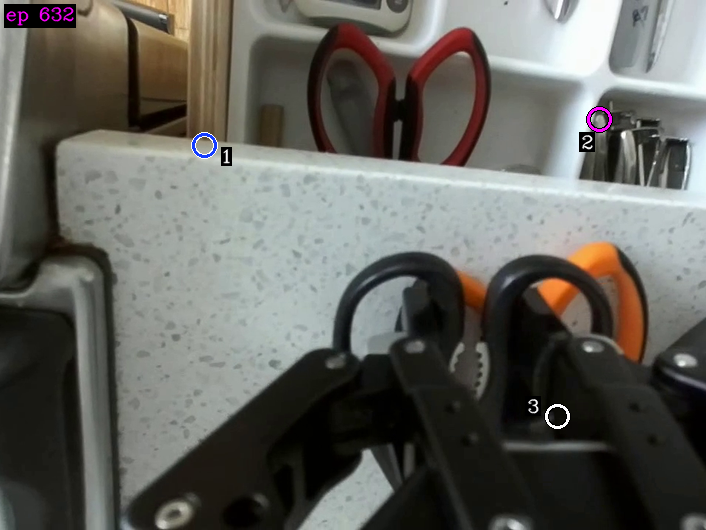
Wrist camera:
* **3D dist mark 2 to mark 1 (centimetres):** 23.0
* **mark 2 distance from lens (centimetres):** 30.2
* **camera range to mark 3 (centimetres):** 13.1
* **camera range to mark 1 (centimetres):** 17.5
